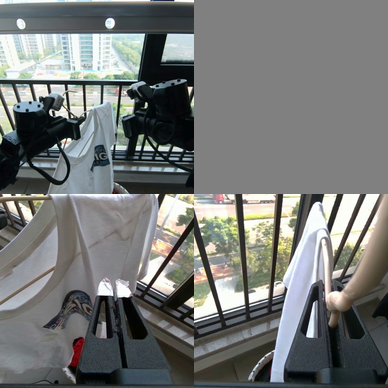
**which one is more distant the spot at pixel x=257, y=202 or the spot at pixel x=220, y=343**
the spot at pixel x=220, y=343

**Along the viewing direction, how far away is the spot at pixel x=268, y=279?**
31.5 inches

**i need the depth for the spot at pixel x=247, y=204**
20.3 inches

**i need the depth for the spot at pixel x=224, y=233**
21.6 inches

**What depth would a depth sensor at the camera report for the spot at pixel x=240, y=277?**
27.9 inches

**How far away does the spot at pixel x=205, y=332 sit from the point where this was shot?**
31.3 inches

